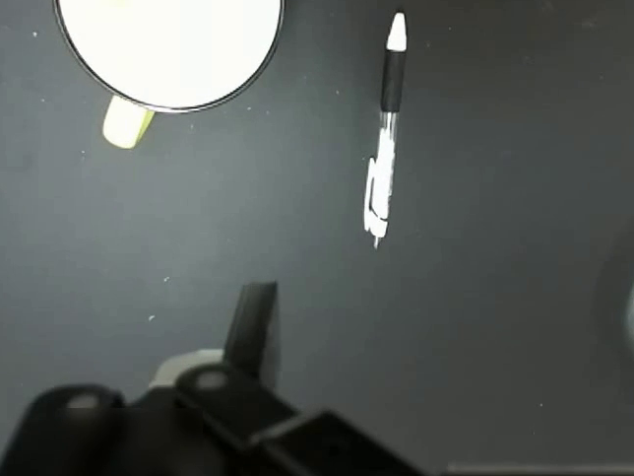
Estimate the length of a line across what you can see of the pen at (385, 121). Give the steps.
True size ≈ 13.4 cm
Opposite edges: (373, 235), (398, 12)
Size in the image = √((398 − 373)² + (235 − 12)²) = 224 px
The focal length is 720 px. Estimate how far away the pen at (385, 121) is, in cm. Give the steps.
Distance from the camera = focal length × true size ÷ size in the image = 720 × 13.4 ÷ 224 = 43.1 cm
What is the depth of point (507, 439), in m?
0.524
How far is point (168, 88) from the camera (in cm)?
32.0
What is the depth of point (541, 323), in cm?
48.8
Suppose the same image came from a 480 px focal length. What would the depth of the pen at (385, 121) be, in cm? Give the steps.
Distance from the camera = focal length × true size ÷ size in the image = 480 × 13.4 ÷ 224 = 28.7 cm
